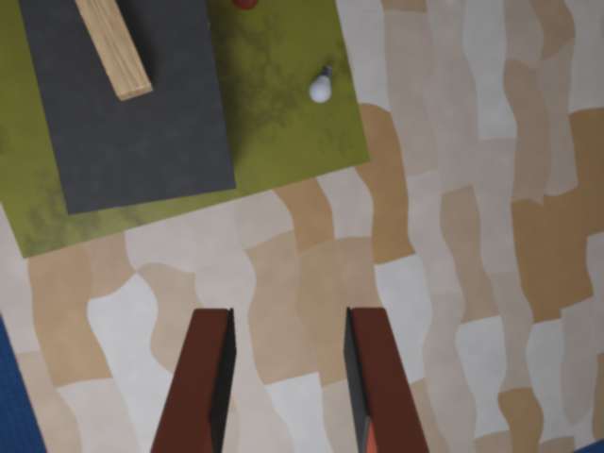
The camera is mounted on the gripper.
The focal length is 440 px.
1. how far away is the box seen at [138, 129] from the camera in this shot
Depth: 38.6 centimeters.
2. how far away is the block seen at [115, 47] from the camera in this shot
Depth: 34.6 centimeters.
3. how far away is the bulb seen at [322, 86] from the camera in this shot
Depth: 48.4 centimeters.
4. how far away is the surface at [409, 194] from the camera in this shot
Depth: 55.7 centimeters.
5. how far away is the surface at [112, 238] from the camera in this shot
Depth: 47.2 centimeters.
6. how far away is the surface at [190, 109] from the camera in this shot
Depth: 39.5 centimeters.
